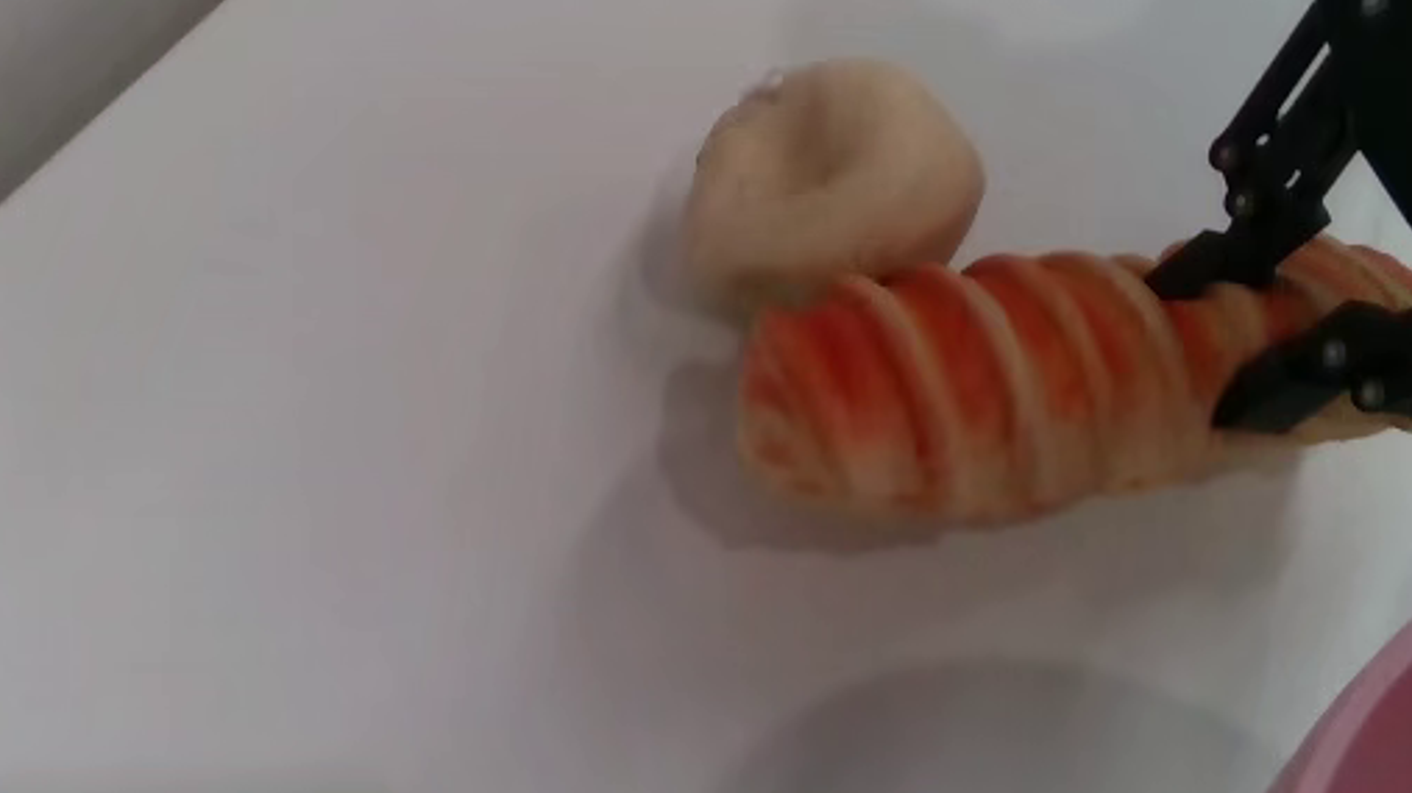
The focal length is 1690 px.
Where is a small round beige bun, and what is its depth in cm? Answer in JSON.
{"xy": [839, 168], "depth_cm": 33.5}
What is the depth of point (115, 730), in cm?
30.2
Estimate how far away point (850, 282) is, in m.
0.305
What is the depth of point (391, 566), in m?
0.324
